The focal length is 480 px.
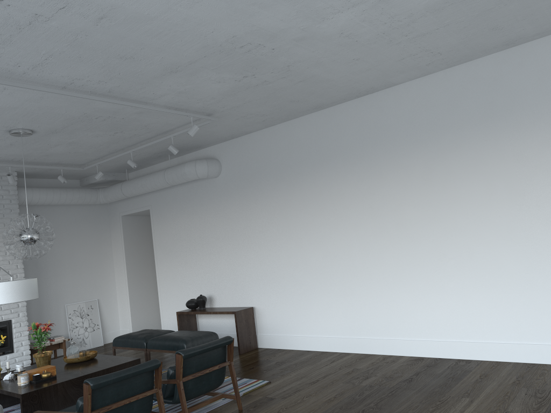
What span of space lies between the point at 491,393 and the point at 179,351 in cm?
272

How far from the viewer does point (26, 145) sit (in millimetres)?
6388

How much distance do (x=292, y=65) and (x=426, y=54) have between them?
1.37 meters

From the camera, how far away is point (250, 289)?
729cm

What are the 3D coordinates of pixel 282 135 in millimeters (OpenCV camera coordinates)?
(104, -1023, 6845)

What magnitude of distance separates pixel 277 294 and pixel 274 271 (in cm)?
34

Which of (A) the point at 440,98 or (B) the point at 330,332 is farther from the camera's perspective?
(B) the point at 330,332

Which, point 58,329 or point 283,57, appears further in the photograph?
point 58,329

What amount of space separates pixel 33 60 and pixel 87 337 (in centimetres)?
639

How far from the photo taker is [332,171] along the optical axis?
6.32 meters

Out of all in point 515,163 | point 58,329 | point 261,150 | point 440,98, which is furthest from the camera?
point 58,329

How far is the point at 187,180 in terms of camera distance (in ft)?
25.2

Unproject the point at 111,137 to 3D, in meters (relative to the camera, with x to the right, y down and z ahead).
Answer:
(-2.25, -0.94, 6.53)

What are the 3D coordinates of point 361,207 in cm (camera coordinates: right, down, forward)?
(110, 1, 605)

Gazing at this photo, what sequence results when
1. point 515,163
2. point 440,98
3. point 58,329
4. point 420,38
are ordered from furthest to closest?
point 58,329 > point 440,98 > point 515,163 > point 420,38

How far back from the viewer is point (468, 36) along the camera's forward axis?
4.49 metres

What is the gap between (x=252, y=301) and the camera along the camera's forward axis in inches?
286

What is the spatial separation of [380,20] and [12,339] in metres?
7.08

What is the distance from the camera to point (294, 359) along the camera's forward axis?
6.20 m

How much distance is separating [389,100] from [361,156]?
76cm

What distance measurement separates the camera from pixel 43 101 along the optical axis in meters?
4.83

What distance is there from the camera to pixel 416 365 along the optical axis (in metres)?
5.26

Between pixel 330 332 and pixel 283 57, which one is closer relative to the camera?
pixel 283 57
